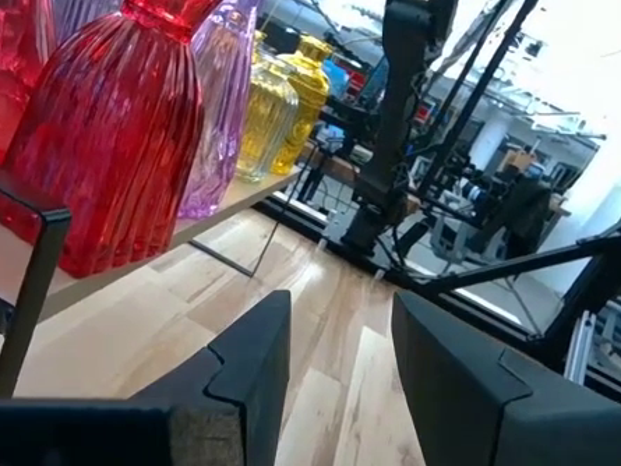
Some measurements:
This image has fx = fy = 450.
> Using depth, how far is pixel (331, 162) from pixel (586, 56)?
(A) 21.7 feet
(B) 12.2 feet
(B) 12.2 feet
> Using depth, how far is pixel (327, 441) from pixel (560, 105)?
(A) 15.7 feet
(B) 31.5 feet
(A) 15.7 feet
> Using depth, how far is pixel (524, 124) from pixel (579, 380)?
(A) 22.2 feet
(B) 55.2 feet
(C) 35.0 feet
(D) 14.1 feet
(D) 14.1 feet
